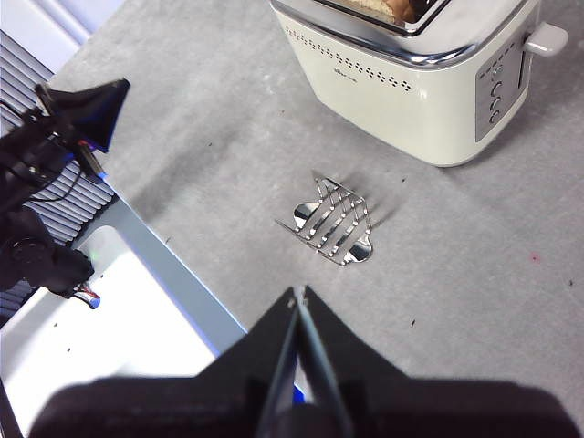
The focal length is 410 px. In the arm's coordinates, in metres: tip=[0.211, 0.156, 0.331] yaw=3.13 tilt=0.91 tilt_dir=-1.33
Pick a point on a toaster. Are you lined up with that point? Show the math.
Toaster: pixel (432, 81)
Where the gripper would land if it went straight down: (398, 405)
Gap right in the image ~ 0.066 m
Gap up in the image ~ 0.224 m
Image right, in the arm's axes = (cos(yaw), sin(yaw)) = (cos(3.13), sin(3.13)) = (-1.000, 0.012)
Image up, in the arm's axes = (-sin(yaw), cos(yaw)) = (-0.012, -1.000)
Move = gap right * image right + gap up * image up = 0.066 * (-1.000, 0.012) + 0.224 * (-0.012, -1.000) = (-0.069, -0.223) m
Goal = tip + move = (0.211, 0.156) + (-0.069, -0.223) = (0.142, -0.067) m
Length of the move = sqrt((-0.069)**2 + (-0.223)**2) = 0.233 m
Lined up (within 0.02 m)? 0.233 >= 0.02, so no
